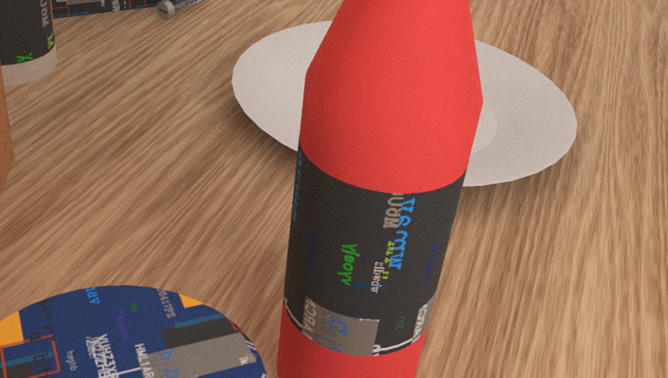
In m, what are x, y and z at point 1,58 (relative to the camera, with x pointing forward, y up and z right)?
(0.492, 0.083, -0.212)

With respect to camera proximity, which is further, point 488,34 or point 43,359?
point 488,34

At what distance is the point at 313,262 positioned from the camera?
27.4 cm

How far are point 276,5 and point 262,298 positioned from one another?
369 millimetres

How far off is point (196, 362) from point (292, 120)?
0.321m

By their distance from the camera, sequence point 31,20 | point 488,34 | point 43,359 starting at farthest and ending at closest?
point 488,34 → point 31,20 → point 43,359

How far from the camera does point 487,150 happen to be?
0.493m

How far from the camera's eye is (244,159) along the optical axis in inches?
18.26

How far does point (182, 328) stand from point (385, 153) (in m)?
0.086

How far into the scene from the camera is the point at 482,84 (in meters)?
0.568

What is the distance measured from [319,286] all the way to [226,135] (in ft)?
0.741

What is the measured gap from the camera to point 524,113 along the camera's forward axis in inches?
20.93

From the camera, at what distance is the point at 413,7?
225 mm

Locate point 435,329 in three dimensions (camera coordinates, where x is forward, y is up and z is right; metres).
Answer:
(0.363, -0.066, 0.048)

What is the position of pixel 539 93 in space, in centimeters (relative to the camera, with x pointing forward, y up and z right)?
(54.8, 6.8, 14.6)

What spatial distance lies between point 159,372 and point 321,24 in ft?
1.496

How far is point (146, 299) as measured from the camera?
19.4 centimetres

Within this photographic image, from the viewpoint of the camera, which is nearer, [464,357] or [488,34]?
[464,357]

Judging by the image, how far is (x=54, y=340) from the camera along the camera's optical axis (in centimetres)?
18.0

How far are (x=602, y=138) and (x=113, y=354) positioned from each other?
436 millimetres

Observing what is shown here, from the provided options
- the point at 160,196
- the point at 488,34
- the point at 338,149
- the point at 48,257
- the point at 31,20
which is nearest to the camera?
the point at 338,149

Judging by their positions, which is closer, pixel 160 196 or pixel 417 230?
pixel 417 230

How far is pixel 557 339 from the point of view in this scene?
14.42 inches
